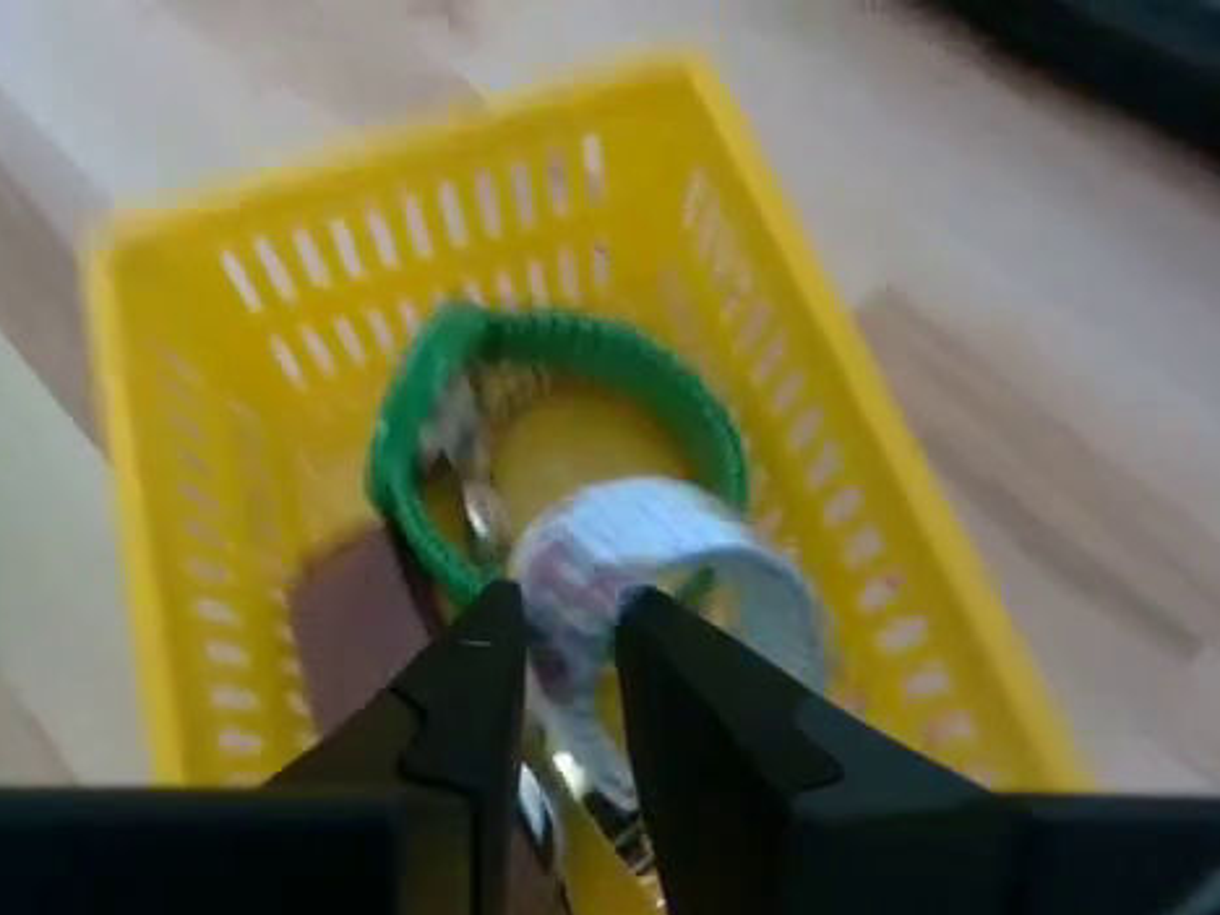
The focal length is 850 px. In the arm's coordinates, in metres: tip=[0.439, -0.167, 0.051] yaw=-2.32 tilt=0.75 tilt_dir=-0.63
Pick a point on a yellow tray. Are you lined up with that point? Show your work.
Yellow tray: pixel (178, 392)
Spot straight below the gripper: (572, 615)
Error right in the picture: about -0.069 m
Error up in the picture: about 0.046 m
Picture right, in the arm's axes = (cos(yaw), sin(yaw)) = (cos(-2.32), sin(-2.32)) = (-0.681, -0.732)
Picture up, in the arm's axes = (-sin(yaw), cos(yaw)) = (0.732, -0.681)
Move = error right * picture right + error up * picture up = -0.069 * (-0.681, -0.732) + 0.046 * (0.732, -0.681) = (0.081, 0.019) m
Target = tip + move = (0.439, -0.167) + (0.081, 0.019) = (0.520, -0.148) m
Length of the move = sqrt(0.081^2 + 0.019^2) = 0.083 m
Lined up (within 0.02 m)? 0.083 >= 0.02, so no
